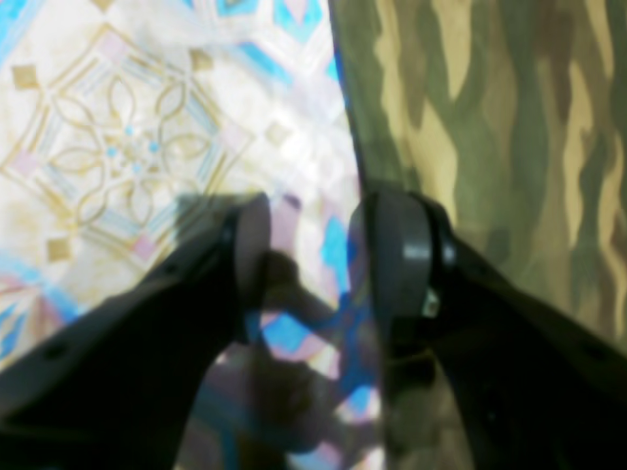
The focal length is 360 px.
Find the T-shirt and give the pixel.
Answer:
(564, 162)

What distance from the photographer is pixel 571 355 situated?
0.055 meters

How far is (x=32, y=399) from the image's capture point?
5.0cm

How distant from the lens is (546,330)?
0.197ft

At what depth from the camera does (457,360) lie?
8.4 cm

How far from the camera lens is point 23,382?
53 millimetres

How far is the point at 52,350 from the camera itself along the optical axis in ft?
0.194
